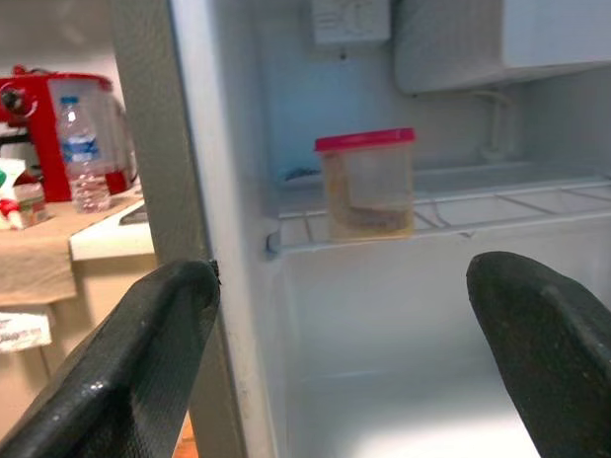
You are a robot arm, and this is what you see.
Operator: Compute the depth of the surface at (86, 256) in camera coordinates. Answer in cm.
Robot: 58.4
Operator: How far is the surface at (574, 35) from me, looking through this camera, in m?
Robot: 0.247
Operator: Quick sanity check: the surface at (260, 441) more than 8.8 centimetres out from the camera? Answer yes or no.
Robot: yes
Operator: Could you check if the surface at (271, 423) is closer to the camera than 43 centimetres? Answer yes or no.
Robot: yes
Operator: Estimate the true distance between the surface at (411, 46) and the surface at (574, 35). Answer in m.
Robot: 0.174
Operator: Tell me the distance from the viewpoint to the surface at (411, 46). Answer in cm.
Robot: 39.7
